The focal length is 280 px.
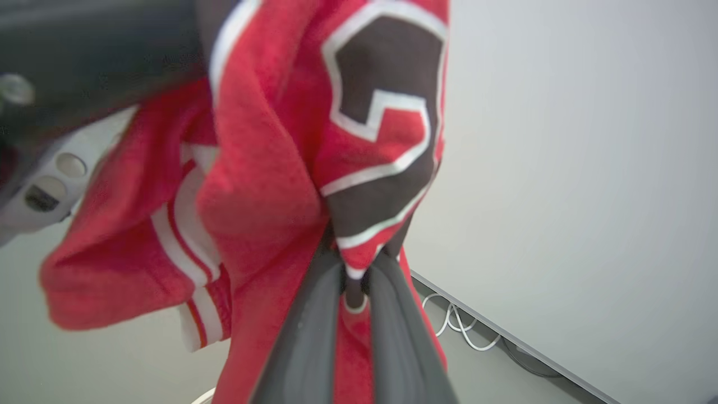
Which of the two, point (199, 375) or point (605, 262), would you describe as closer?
point (605, 262)

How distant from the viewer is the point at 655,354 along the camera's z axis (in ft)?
1.496

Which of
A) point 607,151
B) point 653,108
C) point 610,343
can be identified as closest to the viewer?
point 653,108

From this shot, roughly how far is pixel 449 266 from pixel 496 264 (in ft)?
0.394

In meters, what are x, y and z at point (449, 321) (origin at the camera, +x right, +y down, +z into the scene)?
(0.256, 0.332, 0.750)

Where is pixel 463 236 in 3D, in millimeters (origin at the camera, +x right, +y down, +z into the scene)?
(255, 85, 655)

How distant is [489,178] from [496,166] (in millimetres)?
30

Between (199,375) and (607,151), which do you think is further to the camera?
(199,375)

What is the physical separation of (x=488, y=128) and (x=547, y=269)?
31.0 cm

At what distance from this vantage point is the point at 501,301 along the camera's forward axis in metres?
0.635

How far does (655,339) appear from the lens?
450 mm

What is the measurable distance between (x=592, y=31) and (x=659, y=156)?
0.710 feet

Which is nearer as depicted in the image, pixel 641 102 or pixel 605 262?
pixel 641 102

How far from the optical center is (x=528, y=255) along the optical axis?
0.564 meters

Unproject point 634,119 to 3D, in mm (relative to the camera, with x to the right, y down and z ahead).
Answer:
(426, -125, 397)

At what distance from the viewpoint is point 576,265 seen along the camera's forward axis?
50.7 centimetres

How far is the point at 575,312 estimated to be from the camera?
0.532 meters

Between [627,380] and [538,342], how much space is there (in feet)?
0.532

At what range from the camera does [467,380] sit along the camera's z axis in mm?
616

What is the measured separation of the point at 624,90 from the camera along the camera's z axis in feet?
1.295

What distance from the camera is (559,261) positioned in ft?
1.729

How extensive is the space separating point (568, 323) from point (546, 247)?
171 mm

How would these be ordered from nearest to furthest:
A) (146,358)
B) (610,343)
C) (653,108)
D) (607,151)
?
(653,108)
(607,151)
(610,343)
(146,358)
